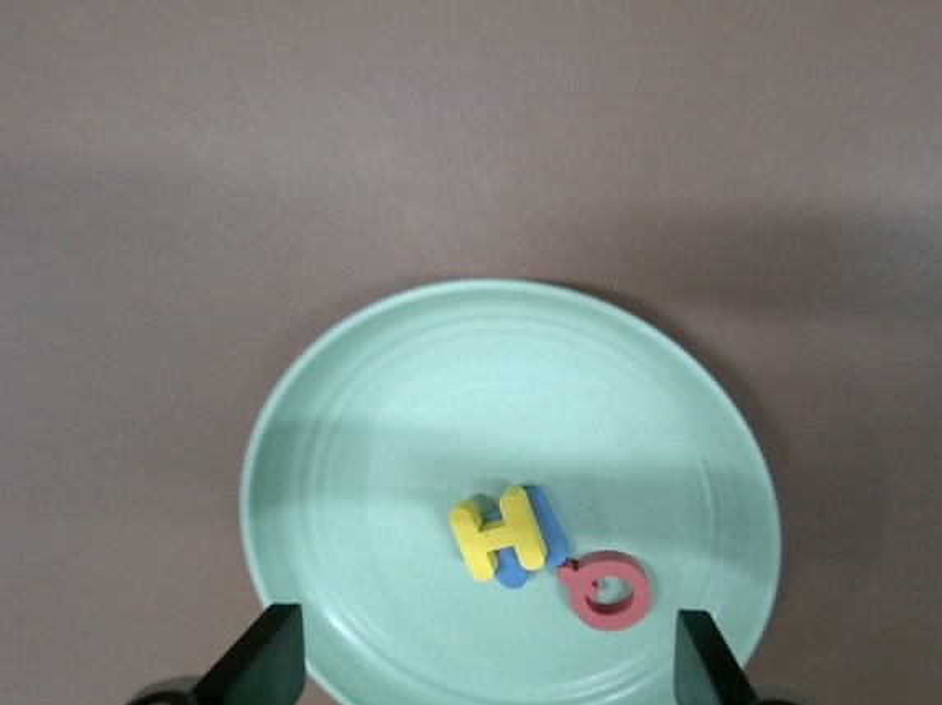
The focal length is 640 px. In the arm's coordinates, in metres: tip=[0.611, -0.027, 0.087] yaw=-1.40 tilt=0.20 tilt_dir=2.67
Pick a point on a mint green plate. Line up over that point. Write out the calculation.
Mint green plate: at (466, 387)
Where the gripper would land: (527, 519)
Error right in the picture: about -0.024 m
Error up in the picture: about 0.047 m
Picture right, in the arm's axes = (cos(yaw), sin(yaw)) = (cos(-1.40), sin(-1.40)) = (0.170, -0.985)
Picture up, in the arm's axes = (-sin(yaw), cos(yaw)) = (0.985, 0.170)
Move = error right * picture right + error up * picture up = -0.024 * (0.170, -0.985) + 0.047 * (0.985, 0.170) = (0.042, 0.032) m
New position = tip + move = (0.611, -0.027) + (0.042, 0.032) = (0.653, 0.005) m
Length of the move = sqrt(0.042^2 + 0.032^2) = 0.053 m
Lined up before the move (within 0.02 m)? 0.053 >= 0.02, so no
